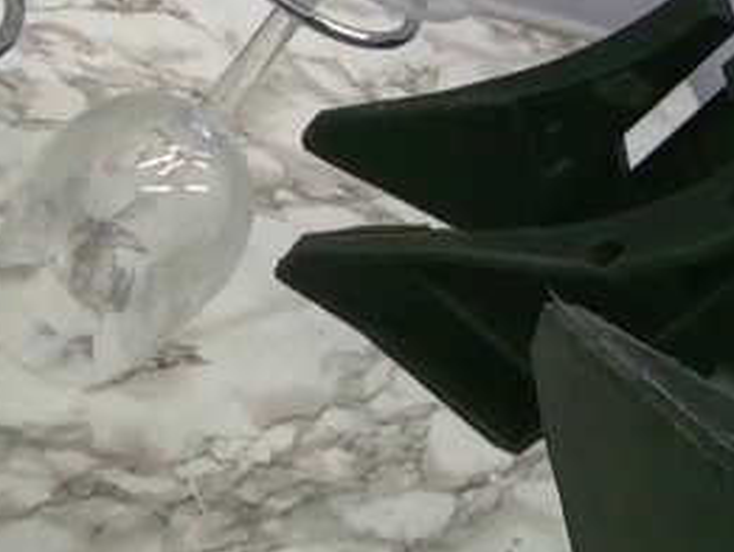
Estimate the camera's range to point (229, 38). Answer in inches.
Answer:
Looking through the camera, point (229, 38) is about 28.7 in away.
Work out how far point (265, 297) is from the camera's viewpoint. Answer in inches.
Answer:
The depth of point (265, 297) is 24.9 in.
What's the length of the vector from point (530, 325) to point (482, 212)? Answer in inches.
Answer:
In the real scene, point (530, 325) and point (482, 212) are separated by 2.4 in, point to point.
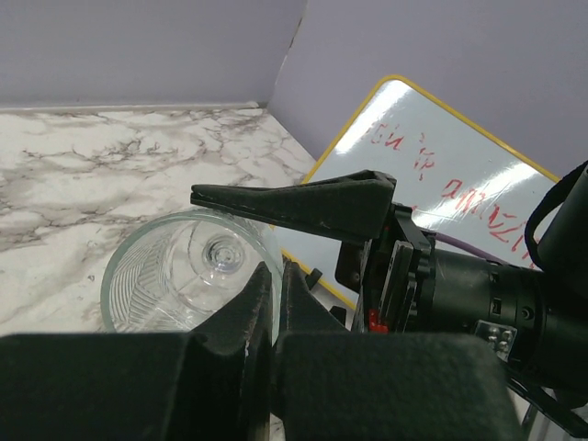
Estimate the camera's range to point (303, 16). Answer in inches.
Answer:
Looking through the camera, point (303, 16) is about 27.7 in away.
Work out how far point (173, 170) is from the camera's viewpoint. Answer in inches.
Answer:
The depth of point (173, 170) is 20.8 in.
What's the length of the vector from point (50, 318) to point (173, 170)? Answer in inches.
Answer:
In the real scene, point (50, 318) and point (173, 170) are separated by 10.5 in, point to point.
